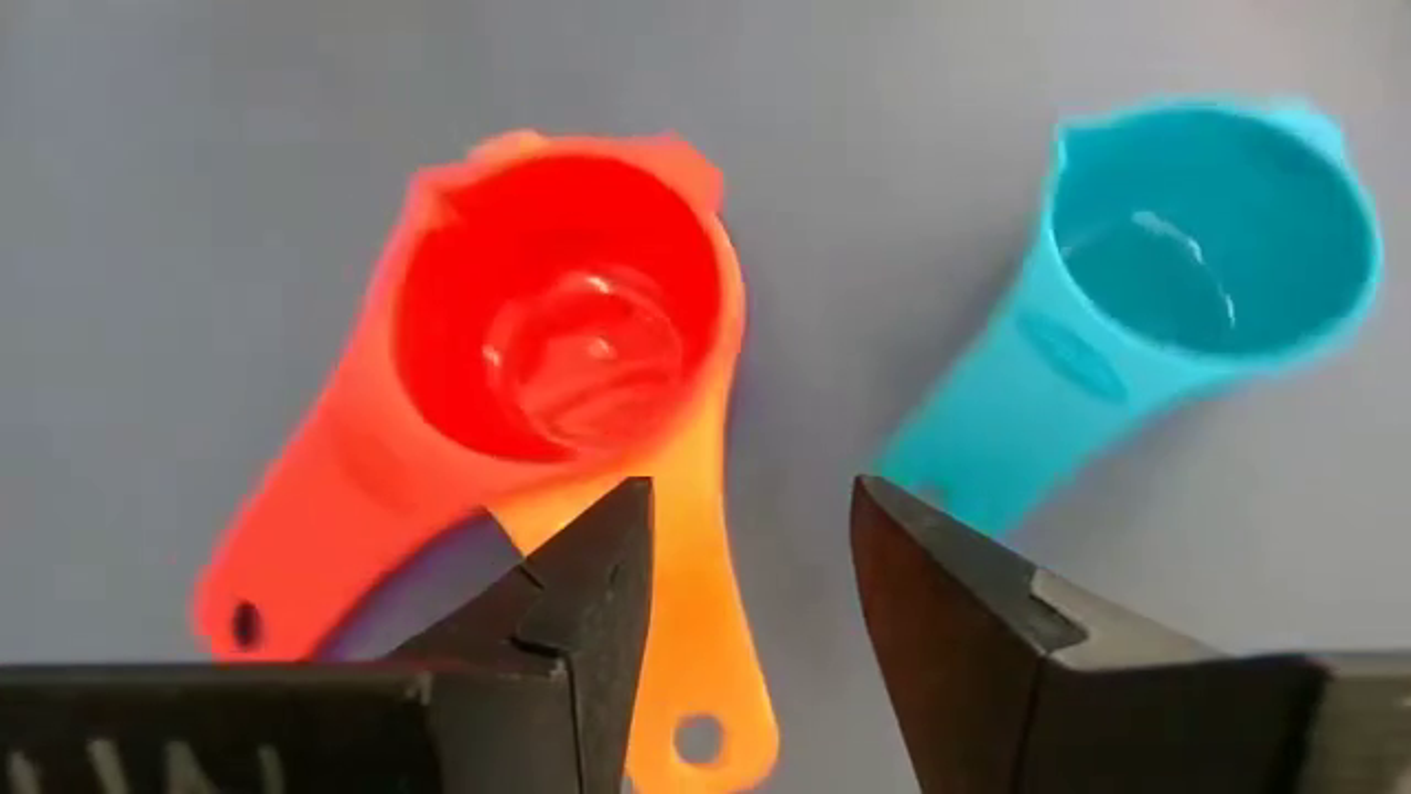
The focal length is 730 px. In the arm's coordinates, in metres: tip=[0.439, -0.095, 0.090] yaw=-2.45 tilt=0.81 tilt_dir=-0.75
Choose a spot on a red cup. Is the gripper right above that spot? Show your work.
Red cup: at (561, 331)
Spot straight below the gripper: (784, 606)
Error right in the picture ≈ -0.050 m
Error up in the picture ≈ 0.060 m
Picture right, in the arm's axes = (cos(yaw), sin(yaw)) = (cos(-2.45), sin(-2.45)) = (-0.770, -0.638)
Picture up, in the arm's axes = (-sin(yaw), cos(yaw)) = (0.638, -0.770)
Move = error right × picture right + error up × picture up = -0.050 × (-0.770, -0.638) + 0.060 × (0.638, -0.770) = (0.077, -0.014) m
New position = tip + move = (0.439, -0.095) + (0.077, -0.014) = (0.516, -0.109) m
Distance to move = √(0.077² + (-0.014)²) = 0.078 m
Lined up (within 0.02 m)? 0.078 ≥ 0.02, so no
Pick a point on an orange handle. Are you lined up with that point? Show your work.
Orange handle: at (695, 585)
Spot straight below the gripper: (784, 606)
Error right in the picture ≈ -0.014 m
Error up in the picture ≈ -0.005 m, ignoring height (the point only appears above the landing spot because of the viewpoint)
Picture right, in the arm's axes = (cos(yaw), sin(yaw)) = (cos(-2.45), sin(-2.45)) = (-0.770, -0.638)
Picture up, in the arm's axes = (-sin(yaw), cos(yaw)) = (0.638, -0.770)
Move = error right × picture right + error up × picture up = -0.014 × (-0.770, -0.638) + (-0.005) × (0.638, -0.770) = (0.008, 0.013) m
New position = tip + move = (0.439, -0.095) + (0.008, 0.013) = (0.447, -0.082) m
Distance to move = √(0.008² + 0.013²) = 0.015 m
Lined up (within 0.02 m)? 0.015 < 0.02, so yes
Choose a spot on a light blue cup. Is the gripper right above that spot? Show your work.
Light blue cup: at (1193, 252)
Spot straight below the gripper: (784, 606)
Error right in the picture ≈ 0.109 m
Error up in the picture ≈ 0.083 m
Picture right, in the arm's axes = (cos(yaw), sin(yaw)) = (cos(-2.45), sin(-2.45)) = (-0.770, -0.638)
Picture up, in the arm's axes = (-sin(yaw), cos(yaw)) = (0.638, -0.770)
Move = error right × picture right + error up × picture up = 0.109 × (-0.770, -0.638) + 0.083 × (0.638, -0.770) = (-0.031, -0.133) m
New position = tip + move = (0.439, -0.095) + (-0.031, -0.133) = (0.408, -0.228) m
Distance to move = √((-0.031)² + (-0.133)²) = 0.137 m
Lined up (within 0.02 m)? 0.137 ≥ 0.02, so no
